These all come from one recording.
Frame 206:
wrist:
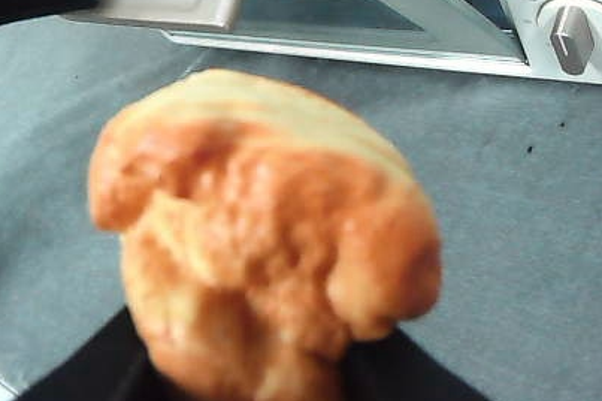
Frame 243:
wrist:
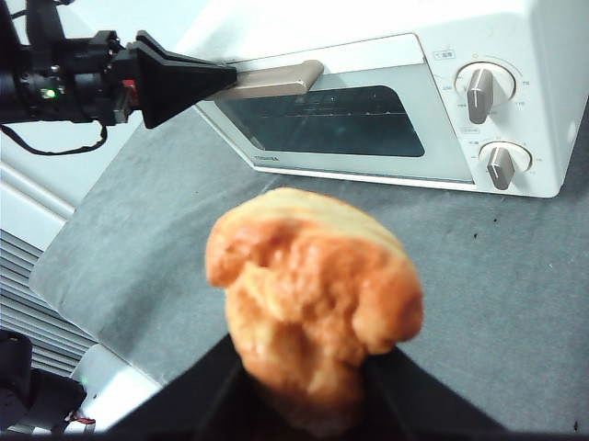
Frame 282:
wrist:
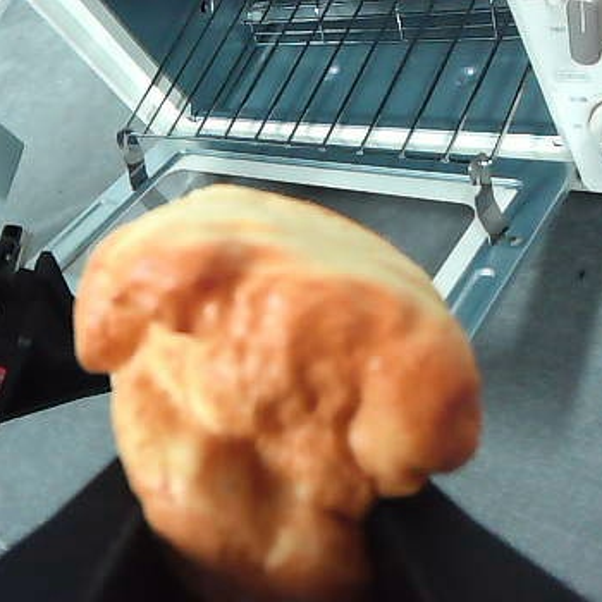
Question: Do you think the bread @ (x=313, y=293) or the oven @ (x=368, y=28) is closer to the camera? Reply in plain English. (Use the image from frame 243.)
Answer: Checking the bread @ (x=313, y=293) against the oven @ (x=368, y=28), the one with less depth is the bread.

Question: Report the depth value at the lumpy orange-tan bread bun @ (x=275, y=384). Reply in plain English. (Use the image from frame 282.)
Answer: The distance between the lens and the lumpy orange-tan bread bun @ (x=275, y=384) is 7.9 cm.

